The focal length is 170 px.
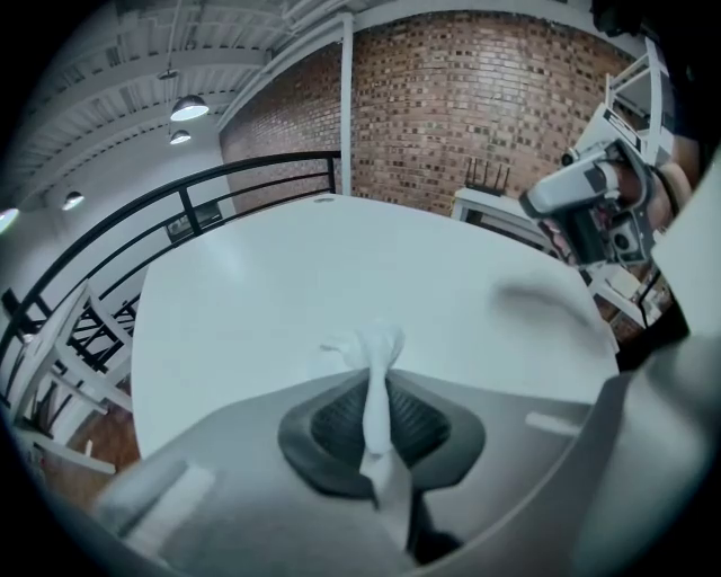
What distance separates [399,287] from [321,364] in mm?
116

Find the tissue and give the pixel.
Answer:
[375, 349]

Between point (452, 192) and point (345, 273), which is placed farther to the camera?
point (452, 192)

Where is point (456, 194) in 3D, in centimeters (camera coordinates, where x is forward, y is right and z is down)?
(76.2, 47.5, -48.0)

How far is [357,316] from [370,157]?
180.3cm

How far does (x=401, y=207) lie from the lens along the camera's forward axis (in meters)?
0.419

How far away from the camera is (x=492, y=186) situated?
0.992 metres

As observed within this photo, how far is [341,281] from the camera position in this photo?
19.7 cm

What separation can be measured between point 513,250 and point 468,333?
0.253 meters

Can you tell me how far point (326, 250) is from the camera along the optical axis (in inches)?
9.87

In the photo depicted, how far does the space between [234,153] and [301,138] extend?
269.9 centimetres

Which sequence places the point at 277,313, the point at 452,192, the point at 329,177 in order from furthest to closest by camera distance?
the point at 329,177 > the point at 452,192 > the point at 277,313

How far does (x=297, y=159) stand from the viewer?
1204 mm

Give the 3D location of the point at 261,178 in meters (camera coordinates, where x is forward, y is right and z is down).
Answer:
(2.585, -1.956, -2.028)

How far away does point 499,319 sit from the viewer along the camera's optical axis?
0.500ft

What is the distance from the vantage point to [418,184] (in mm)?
1337

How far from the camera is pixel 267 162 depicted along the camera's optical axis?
1.033m

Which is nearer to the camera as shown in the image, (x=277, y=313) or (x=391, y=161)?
(x=277, y=313)
